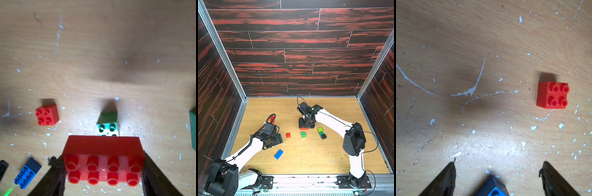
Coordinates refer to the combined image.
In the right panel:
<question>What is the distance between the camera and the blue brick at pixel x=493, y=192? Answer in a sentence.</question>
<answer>The image puts the blue brick at pixel x=493, y=192 at a depth of 137 millimeters.</answer>
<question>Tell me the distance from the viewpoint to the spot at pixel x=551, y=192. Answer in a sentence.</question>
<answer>Relative to the camera, the spot at pixel x=551, y=192 sits at a depth of 79 millimeters.</answer>
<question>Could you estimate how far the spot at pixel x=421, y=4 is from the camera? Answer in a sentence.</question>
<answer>Seen from the camera, the spot at pixel x=421, y=4 lies at a depth of 113 millimeters.</answer>
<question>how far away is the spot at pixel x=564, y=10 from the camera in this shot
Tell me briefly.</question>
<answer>The spot at pixel x=564, y=10 sits 158 millimeters from the camera.</answer>
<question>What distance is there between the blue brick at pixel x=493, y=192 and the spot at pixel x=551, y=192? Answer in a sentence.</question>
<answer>Going straight from the blue brick at pixel x=493, y=192 to the spot at pixel x=551, y=192 covers 84 millimeters.</answer>
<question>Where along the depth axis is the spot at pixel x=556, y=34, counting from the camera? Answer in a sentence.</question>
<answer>In camera coordinates, the spot at pixel x=556, y=34 has a depth of 158 millimeters.</answer>
